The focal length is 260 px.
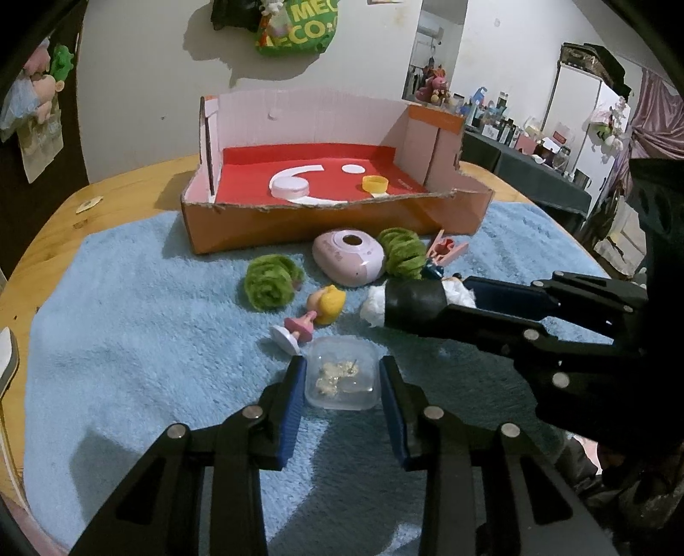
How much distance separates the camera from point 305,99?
0.278 meters

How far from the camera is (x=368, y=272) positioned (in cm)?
16.6

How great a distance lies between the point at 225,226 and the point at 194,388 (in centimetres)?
10.9

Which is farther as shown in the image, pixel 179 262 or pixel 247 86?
pixel 247 86

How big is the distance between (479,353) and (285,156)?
0.337m

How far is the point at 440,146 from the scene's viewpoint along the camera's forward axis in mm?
281

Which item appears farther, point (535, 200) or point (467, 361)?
point (535, 200)

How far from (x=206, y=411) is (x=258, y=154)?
32.7 centimetres

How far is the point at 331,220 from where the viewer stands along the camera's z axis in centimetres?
18.2

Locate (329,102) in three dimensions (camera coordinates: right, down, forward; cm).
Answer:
(-1.8, -26.9, 28.9)

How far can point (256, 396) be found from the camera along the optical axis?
118mm

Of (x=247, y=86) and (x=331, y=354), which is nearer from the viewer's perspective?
(x=331, y=354)

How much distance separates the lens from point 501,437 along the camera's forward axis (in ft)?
0.199

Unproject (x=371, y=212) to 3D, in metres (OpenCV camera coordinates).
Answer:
(0.021, -0.061, 0.183)

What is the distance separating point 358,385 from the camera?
11.0cm

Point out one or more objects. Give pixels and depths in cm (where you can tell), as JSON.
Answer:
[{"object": "torn cardboard box", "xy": [324, 223], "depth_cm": 18.3}, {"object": "fluffy blue towel", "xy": [128, 342], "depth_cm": 12.0}, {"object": "rounded wooden table", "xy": [128, 188]}, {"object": "small clear plastic tub", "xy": [342, 378]}, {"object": "white lid", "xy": [288, 187], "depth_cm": 24.6}, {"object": "yellow cap", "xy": [375, 183], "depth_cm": 28.1}]

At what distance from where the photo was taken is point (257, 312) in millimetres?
152

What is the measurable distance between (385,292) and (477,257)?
139 mm
